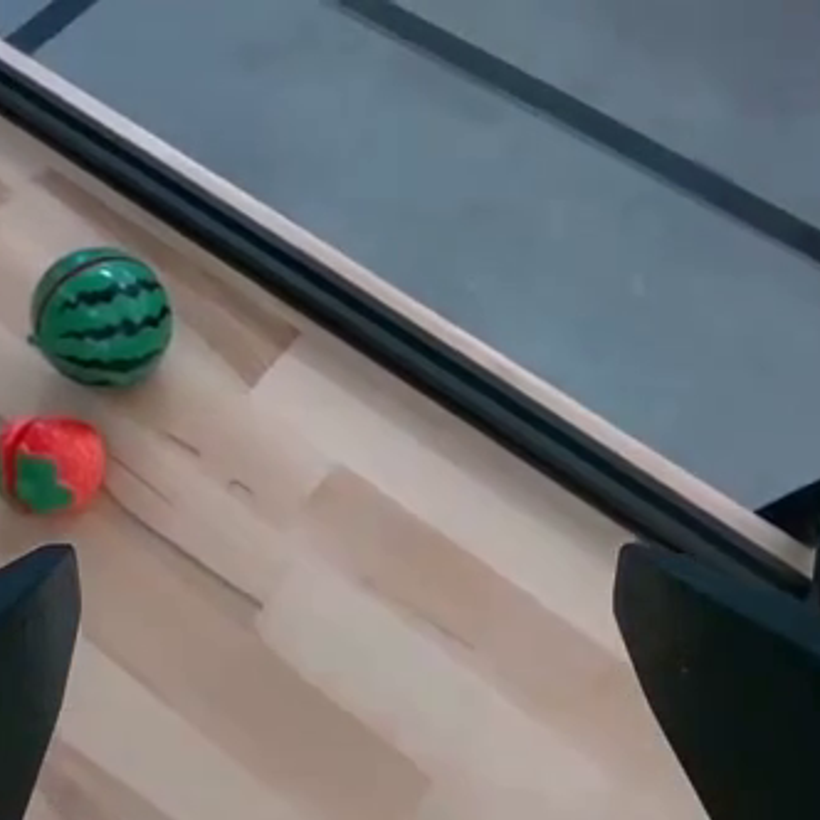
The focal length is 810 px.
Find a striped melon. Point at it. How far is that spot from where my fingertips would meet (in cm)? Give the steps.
Where the fingertips would meet: pixel (375, 579), depth ≈ 10.9 cm
Striped melon: pixel (97, 307), depth ≈ 34.2 cm
Ahead = object depth − fingertip depth = 34.2 − 10.9 = 23.3 cm
Right of the fingertips ≈ -9.5 cm
Down from the fingertips ≈ -7.6 cm
Straight-line distance = √(ahead² + right² + down²) = √(23.3² + (-9.5)² + (-7.6)²) = 26.3 cm
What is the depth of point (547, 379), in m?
1.37
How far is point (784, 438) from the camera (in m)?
1.35
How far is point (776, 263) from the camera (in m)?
1.50
